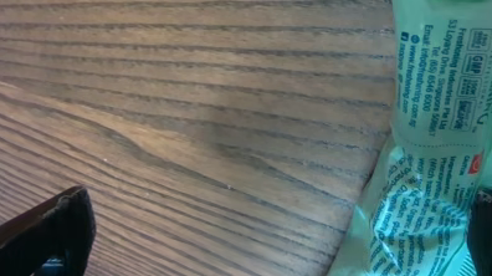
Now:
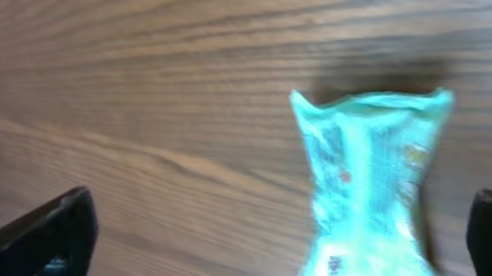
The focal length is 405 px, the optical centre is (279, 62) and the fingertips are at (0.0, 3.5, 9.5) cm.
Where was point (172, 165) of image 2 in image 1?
[120, 142]
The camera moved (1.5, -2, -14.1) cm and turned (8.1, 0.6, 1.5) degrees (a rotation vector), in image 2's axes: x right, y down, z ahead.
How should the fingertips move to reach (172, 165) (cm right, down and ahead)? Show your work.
Same point in image 1: (120, 142)
Lens distortion: small
Without the rotation = (120, 142) rotated by (-8.1, -0.6, -1.5) degrees = (112, 209)
Disparity in x = 112 - 172 = -60 px
Pixels from centre = 112 - 279 = -167 px
Depth = (focal length · move right - pixels from centre · move ahead) / disparity = (405 · 1.5 - (-167) · (-14.1)) / (-60) = (607.5 - 2354.7) / (-60) = -1747.2 / (-60) = 29.1 cm
Right of the camera = (x - centre x) · depth / focal length = (172 - 279) · 29.1 / 405 = -7.7 cm
Down from the camera = (y - centre y) · depth / focal length = (165 - 62) · 29.1 / 405 = 7.4 cm
From the fingertips = (right, down, depth) - fingertips = (-7.7, 7.4, 29.1) - (0.0, 3.5, 9.5) = (-7.7, 3.9, 19.6) cm
Between the fingers? no
